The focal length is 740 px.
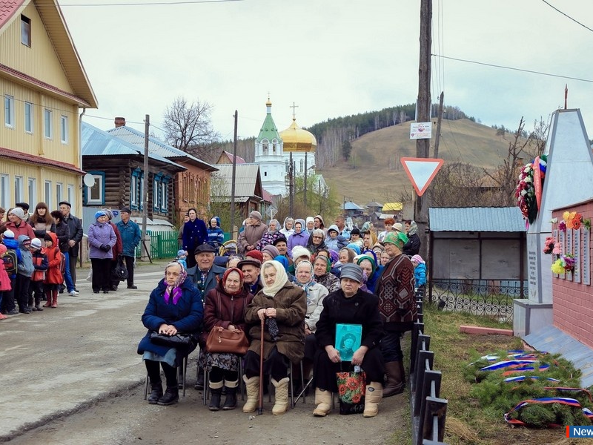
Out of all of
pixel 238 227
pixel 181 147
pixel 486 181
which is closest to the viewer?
pixel 486 181

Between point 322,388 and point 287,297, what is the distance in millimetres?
1005

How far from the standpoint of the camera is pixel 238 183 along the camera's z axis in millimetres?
68659

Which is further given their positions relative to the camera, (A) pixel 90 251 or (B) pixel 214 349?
(A) pixel 90 251

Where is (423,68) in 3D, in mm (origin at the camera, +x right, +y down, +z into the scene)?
(2552, -3088, 14718)

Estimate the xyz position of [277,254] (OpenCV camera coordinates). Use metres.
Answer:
(-0.28, 0.47, 10.72)

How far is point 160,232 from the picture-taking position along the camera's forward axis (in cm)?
4185

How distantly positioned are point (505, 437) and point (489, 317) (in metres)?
9.89

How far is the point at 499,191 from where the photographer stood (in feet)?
98.2

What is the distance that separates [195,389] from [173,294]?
1.45m

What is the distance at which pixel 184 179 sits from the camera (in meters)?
51.3

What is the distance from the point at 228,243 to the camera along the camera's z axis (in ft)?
40.2

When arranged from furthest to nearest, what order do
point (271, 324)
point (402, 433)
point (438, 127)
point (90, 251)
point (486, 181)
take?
point (486, 181) → point (438, 127) → point (90, 251) → point (271, 324) → point (402, 433)

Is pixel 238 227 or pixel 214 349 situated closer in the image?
pixel 214 349

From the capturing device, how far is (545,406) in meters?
6.46

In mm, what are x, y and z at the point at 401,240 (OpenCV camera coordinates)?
(1274, 221, 8910)

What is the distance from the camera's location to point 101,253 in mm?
16322

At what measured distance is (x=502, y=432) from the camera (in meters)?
6.25

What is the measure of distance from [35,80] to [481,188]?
18433mm

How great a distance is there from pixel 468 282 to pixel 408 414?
11144 millimetres

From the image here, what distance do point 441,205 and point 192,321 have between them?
78.4ft

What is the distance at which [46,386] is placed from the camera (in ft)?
26.6

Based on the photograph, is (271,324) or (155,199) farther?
(155,199)
